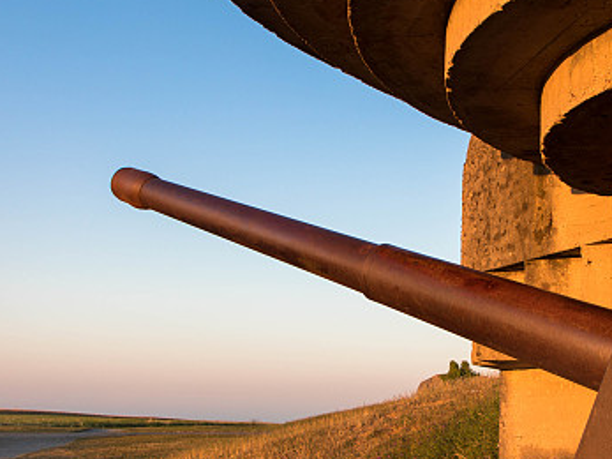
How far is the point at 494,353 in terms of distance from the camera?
456 centimetres

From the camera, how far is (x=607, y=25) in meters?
2.33

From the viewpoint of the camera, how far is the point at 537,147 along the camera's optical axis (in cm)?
354

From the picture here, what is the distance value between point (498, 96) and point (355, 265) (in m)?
1.05

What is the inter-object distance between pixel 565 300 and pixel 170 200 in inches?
113

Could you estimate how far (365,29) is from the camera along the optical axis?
3017 millimetres

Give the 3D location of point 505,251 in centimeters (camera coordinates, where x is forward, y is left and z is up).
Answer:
(460, -106, -12)

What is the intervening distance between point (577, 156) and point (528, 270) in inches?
68.8

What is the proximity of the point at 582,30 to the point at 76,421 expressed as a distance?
6989 cm

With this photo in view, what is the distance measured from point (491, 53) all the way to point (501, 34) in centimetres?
13

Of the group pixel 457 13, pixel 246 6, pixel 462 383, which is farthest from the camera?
pixel 462 383

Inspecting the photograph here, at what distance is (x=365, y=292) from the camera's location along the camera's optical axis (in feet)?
11.9

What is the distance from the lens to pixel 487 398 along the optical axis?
11.4 metres

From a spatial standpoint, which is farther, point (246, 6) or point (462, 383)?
point (462, 383)

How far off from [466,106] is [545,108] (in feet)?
1.36

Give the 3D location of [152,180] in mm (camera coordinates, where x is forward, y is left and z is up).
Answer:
(5460, 911, 287)

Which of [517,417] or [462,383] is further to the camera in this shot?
[462,383]

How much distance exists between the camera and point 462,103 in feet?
9.81

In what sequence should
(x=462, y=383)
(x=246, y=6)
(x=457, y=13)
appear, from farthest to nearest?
(x=462, y=383) > (x=246, y=6) > (x=457, y=13)

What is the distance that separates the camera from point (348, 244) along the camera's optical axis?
3784 mm

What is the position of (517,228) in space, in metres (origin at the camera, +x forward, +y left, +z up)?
(4.48, -1.10, 0.01)

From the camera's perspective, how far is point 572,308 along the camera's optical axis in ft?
9.01
